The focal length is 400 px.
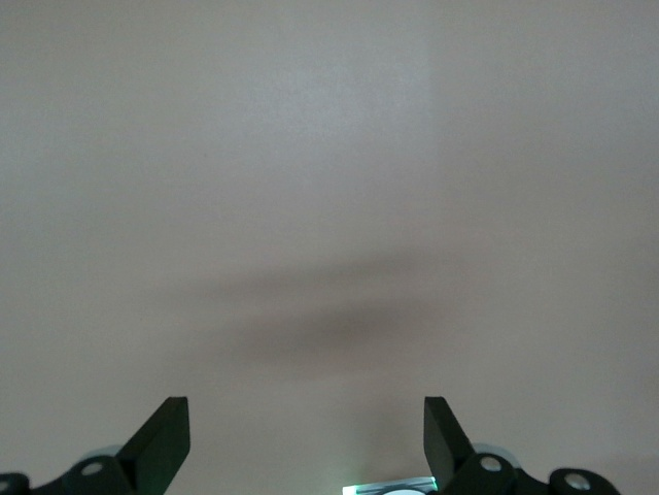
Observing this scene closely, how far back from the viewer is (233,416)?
24.41 inches

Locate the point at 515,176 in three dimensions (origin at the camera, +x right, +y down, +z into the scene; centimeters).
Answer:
(25.9, -10.6, 56.3)

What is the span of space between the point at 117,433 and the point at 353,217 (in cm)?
49.8

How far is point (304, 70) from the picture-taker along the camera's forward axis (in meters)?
0.526

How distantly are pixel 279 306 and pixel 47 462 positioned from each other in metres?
0.446

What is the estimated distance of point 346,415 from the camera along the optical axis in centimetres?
62.8

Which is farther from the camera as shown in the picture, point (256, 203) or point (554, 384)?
point (554, 384)

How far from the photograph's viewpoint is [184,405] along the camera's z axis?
6.06 inches

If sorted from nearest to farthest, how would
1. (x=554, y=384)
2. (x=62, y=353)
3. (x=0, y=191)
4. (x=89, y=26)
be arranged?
(x=89, y=26), (x=0, y=191), (x=62, y=353), (x=554, y=384)

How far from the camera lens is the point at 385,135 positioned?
54.6 cm

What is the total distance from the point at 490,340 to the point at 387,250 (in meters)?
0.217

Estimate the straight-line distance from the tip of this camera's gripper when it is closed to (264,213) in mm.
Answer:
422

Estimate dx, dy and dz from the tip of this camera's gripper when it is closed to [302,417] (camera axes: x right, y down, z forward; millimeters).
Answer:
(-38, 197, 461)

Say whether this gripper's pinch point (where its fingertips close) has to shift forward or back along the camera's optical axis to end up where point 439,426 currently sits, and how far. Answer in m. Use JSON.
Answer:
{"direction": "back", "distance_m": 0.039}

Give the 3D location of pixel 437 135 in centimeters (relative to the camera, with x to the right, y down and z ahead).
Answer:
(14.4, -16.0, 54.8)

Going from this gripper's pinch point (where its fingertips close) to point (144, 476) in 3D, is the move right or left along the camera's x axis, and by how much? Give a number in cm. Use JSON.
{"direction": "left", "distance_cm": 4.5}

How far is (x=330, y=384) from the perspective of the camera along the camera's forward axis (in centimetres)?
61.6

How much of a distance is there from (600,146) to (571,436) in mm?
459

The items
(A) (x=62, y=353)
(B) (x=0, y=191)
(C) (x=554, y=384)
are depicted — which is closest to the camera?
(B) (x=0, y=191)

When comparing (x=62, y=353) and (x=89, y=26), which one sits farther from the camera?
(x=62, y=353)

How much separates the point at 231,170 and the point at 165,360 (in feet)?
0.989

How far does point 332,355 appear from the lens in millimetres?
607

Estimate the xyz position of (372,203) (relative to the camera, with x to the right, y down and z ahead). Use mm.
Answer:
(56, -68, 563)

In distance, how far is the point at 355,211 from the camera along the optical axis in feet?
1.852

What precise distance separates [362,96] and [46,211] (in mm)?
464

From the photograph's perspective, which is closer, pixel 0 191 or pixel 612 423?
pixel 0 191

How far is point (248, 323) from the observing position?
592 mm
